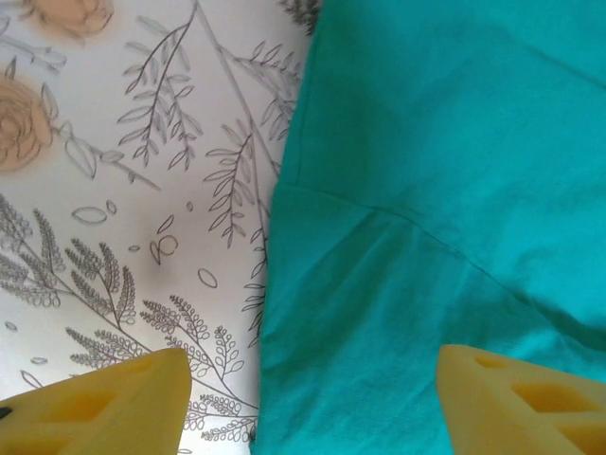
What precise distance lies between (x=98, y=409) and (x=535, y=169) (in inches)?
6.66

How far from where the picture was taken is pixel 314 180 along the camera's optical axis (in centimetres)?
12.9

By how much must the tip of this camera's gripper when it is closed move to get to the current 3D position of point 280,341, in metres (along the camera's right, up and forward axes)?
(-0.011, -0.005, 0.034)

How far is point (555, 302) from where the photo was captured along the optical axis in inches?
6.26

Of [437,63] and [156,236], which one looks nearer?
[156,236]

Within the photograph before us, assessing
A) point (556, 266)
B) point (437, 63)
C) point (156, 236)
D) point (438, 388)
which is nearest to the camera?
point (438, 388)

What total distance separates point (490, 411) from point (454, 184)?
0.10 metres

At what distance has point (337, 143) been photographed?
0.426ft

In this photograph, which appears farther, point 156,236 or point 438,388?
point 156,236

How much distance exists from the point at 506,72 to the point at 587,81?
0.127 feet

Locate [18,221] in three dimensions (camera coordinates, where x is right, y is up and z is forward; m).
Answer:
(-0.081, 0.002, 0.103)

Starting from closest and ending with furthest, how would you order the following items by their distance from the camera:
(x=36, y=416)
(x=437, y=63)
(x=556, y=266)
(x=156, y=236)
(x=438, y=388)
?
(x=36, y=416), (x=438, y=388), (x=156, y=236), (x=437, y=63), (x=556, y=266)

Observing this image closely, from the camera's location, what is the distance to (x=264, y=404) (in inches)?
4.98

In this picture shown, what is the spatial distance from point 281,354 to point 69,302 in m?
0.07

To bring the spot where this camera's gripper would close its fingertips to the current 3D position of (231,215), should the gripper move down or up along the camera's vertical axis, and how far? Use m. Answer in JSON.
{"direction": "up", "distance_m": 0.038}

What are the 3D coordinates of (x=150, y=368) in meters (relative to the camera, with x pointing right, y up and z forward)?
(-0.034, -0.030, 0.079)

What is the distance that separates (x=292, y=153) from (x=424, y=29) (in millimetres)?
67

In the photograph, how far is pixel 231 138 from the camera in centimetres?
12.1

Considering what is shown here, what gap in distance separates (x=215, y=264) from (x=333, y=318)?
4.6 centimetres

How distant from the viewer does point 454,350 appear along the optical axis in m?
0.09

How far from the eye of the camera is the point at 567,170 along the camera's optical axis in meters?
0.15

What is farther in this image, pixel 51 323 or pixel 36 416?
pixel 51 323

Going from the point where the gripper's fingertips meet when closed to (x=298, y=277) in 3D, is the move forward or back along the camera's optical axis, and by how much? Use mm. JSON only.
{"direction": "forward", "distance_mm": 35}

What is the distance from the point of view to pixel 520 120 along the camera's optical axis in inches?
5.82

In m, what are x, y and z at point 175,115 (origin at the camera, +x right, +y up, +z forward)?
(-0.041, 0.035, 0.115)

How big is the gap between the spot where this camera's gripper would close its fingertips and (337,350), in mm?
41

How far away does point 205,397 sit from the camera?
123 mm
